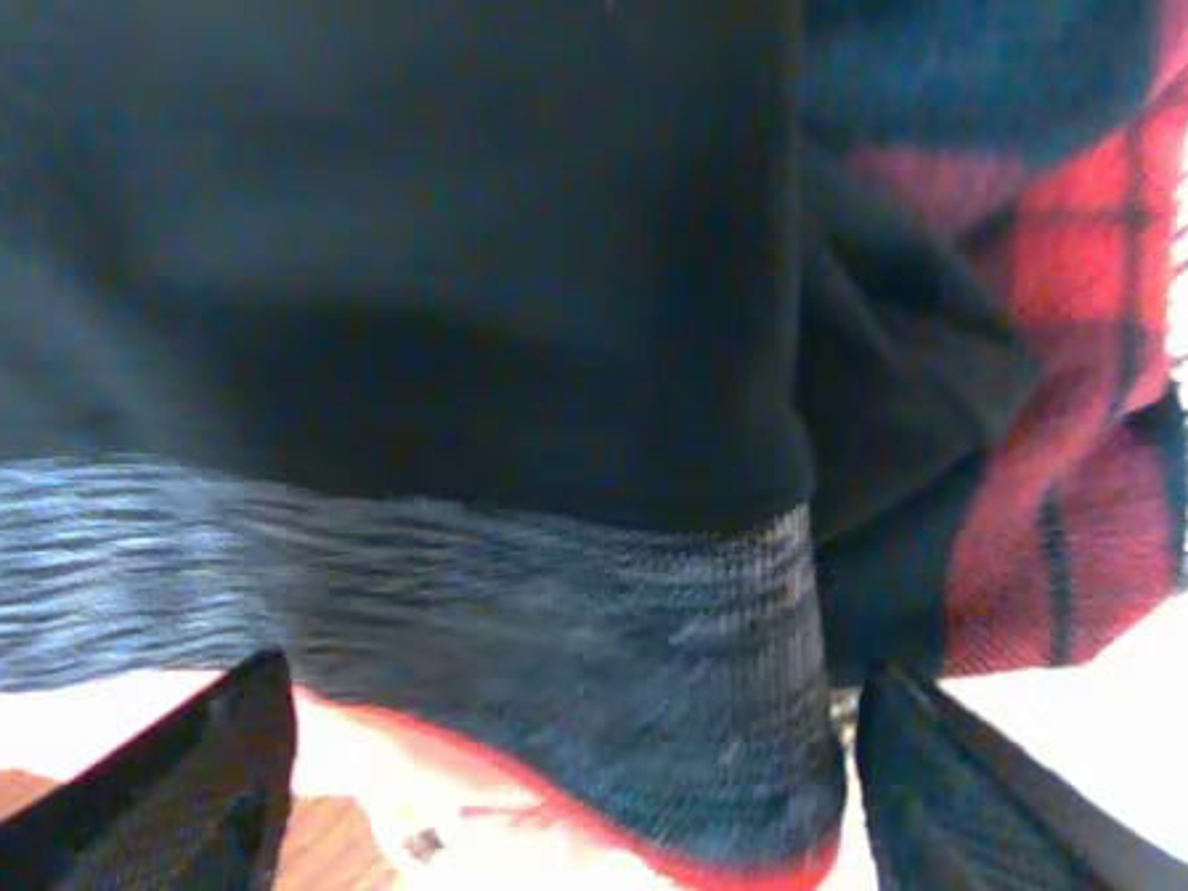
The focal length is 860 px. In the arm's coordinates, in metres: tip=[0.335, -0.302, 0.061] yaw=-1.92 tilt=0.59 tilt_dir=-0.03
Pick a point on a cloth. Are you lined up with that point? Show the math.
Cloth: at (314, 346)
Where the gripper would land: (581, 717)
Offset right in the image ≈ -0.031 m
Offset up in the image ≈ 0.043 m
Image right, in the arm's axes = (cos(yaw), sin(yaw)) = (cos(-1.92), sin(-1.92)) = (-0.342, -0.940)
Image up, in the arm's axes = (-sin(yaw), cos(yaw)) = (0.940, -0.342)
Move = offset right * image right + offset up * image up = -0.031 * (-0.342, -0.940) + 0.043 * (0.940, -0.342) = (0.051, 0.014) m
Target = tip + move = (0.335, -0.302) + (0.051, 0.014) = (0.386, -0.288) m
Length of the move = sqrt(0.051^2 + 0.014^2) = 0.053 m
Lined up (within 0.02 m)? 0.053 >= 0.02, so no
